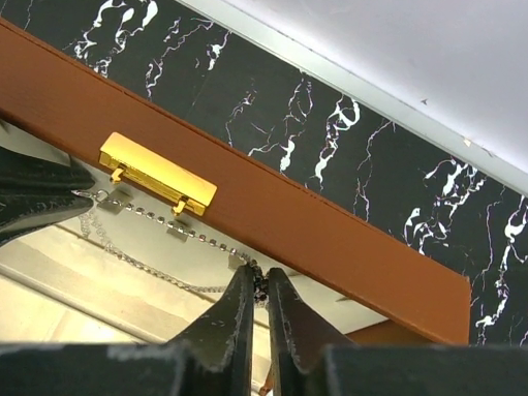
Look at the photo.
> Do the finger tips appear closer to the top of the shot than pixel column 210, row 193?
no
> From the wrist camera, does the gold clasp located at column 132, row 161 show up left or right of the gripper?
left
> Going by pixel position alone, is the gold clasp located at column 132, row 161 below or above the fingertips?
above
